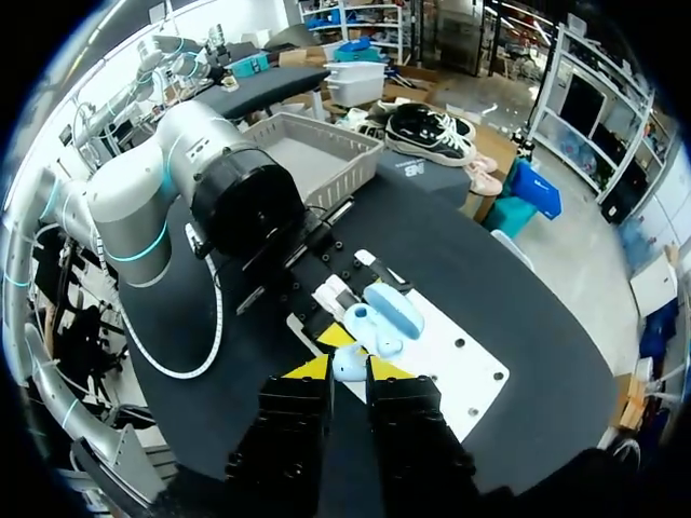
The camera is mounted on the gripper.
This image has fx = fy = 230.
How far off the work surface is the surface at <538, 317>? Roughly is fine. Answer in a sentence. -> It's 0 millimeters up.
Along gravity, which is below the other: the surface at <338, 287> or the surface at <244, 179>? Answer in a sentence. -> The surface at <338, 287> is lower.
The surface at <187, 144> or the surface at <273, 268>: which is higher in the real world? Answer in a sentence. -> It's the surface at <187, 144>.
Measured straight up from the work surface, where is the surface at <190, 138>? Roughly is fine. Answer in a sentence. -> Its height is 237 millimeters.
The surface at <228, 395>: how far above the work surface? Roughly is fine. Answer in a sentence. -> It's 0 millimeters up.
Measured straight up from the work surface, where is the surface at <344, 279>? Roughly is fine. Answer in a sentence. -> Its height is 155 millimeters.
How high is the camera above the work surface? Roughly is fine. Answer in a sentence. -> It's 308 millimeters up.
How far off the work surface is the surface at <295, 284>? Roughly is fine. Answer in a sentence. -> Its height is 156 millimeters.
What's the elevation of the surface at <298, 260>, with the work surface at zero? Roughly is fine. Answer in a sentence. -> Its height is 159 millimeters.
